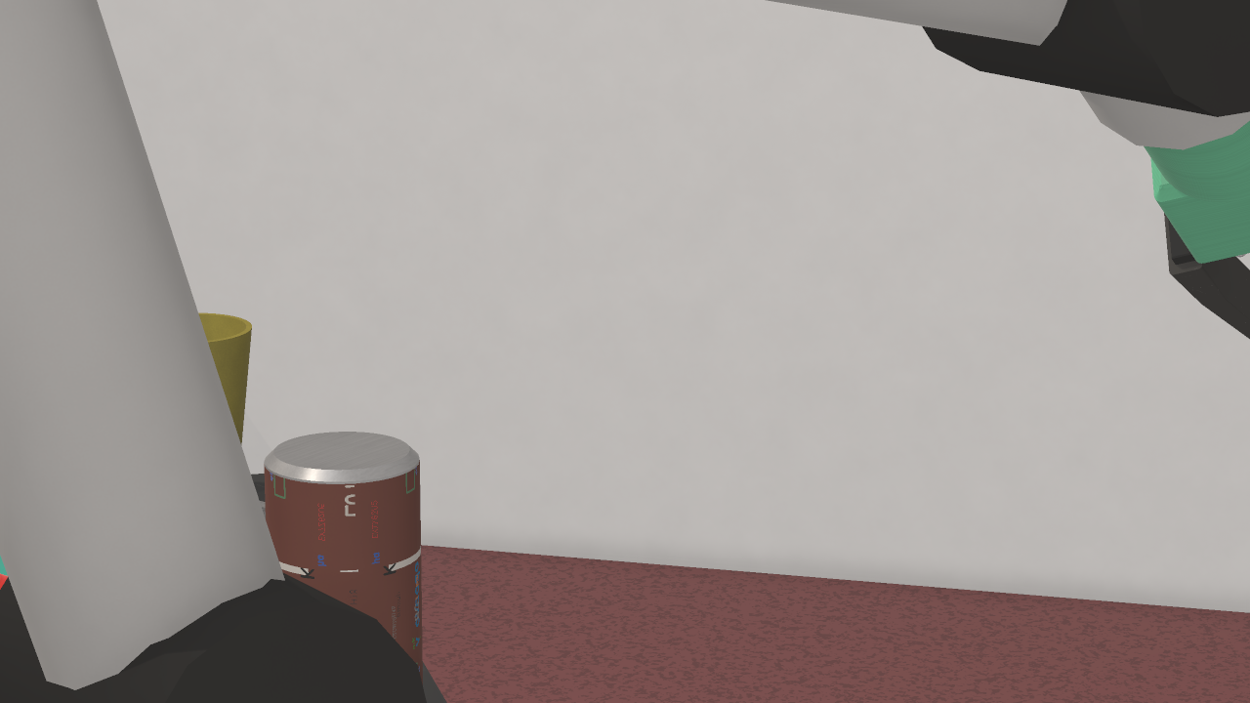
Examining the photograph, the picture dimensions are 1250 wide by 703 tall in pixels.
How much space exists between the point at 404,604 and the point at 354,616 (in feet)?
1.44

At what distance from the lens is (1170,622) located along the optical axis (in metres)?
3.93

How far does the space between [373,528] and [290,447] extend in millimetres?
56

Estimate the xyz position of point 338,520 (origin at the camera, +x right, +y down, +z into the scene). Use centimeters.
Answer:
(-12.0, 7.1, 129.8)

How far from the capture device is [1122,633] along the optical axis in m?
3.89

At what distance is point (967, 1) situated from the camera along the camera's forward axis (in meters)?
0.94

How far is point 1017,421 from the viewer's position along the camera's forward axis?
3.98 m

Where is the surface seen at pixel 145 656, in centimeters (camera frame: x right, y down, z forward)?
(-13.4, 8.5, 86.9)

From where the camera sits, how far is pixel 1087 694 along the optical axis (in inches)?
144.97

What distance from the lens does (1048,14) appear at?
949mm

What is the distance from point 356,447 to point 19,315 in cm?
50.7

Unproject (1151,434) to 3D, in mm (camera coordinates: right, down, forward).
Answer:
(668, 105, 3941)

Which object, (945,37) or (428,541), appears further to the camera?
(428,541)

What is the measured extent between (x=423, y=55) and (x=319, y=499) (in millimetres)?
2796

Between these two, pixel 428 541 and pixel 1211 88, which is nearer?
pixel 1211 88

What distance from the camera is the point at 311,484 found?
51.02 inches

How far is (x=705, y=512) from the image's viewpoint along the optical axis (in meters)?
4.11

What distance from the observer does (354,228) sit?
4.13 meters

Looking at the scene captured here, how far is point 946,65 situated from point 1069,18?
9.725 ft

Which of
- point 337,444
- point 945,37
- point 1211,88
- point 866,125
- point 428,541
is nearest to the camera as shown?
point 1211,88

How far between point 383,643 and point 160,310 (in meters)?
0.12

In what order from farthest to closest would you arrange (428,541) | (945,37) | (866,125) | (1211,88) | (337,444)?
(428,541), (866,125), (337,444), (945,37), (1211,88)
